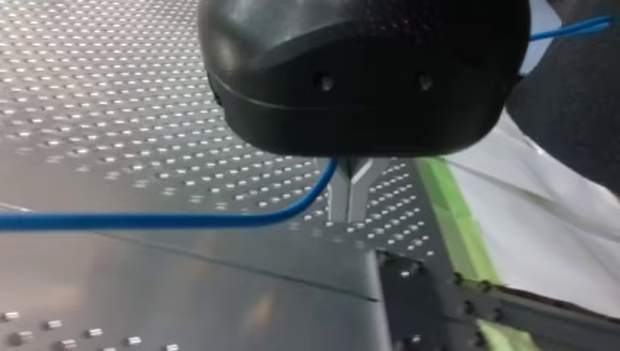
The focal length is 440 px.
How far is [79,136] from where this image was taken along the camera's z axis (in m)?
0.34

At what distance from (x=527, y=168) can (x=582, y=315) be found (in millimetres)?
323

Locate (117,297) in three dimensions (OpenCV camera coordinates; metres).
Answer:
(-0.111, 0.061, 0.250)

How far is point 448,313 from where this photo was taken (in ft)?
1.14

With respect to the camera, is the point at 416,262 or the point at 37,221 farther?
the point at 416,262

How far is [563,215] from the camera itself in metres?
0.60

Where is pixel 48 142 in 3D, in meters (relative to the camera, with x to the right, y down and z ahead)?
(-0.192, -0.034, 0.321)

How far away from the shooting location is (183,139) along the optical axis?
386 mm

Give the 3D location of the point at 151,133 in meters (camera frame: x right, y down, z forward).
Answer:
(-0.138, -0.047, 0.375)

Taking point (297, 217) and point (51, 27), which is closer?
point (297, 217)

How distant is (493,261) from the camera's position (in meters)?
0.43

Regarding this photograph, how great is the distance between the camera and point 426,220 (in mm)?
441

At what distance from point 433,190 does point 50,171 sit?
1.197 ft

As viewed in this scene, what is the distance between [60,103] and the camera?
36.0cm

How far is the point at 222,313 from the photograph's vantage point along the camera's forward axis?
0.27 metres

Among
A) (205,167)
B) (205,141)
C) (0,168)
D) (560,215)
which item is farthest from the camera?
(560,215)

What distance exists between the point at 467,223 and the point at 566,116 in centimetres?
49.6

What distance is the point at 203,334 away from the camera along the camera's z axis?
0.25 metres

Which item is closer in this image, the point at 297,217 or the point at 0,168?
the point at 0,168

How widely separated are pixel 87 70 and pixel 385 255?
0.32 m

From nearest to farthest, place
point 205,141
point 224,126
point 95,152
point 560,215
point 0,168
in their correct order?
point 0,168 → point 95,152 → point 205,141 → point 224,126 → point 560,215

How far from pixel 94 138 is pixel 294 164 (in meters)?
0.17

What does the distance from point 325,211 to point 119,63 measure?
0.25m
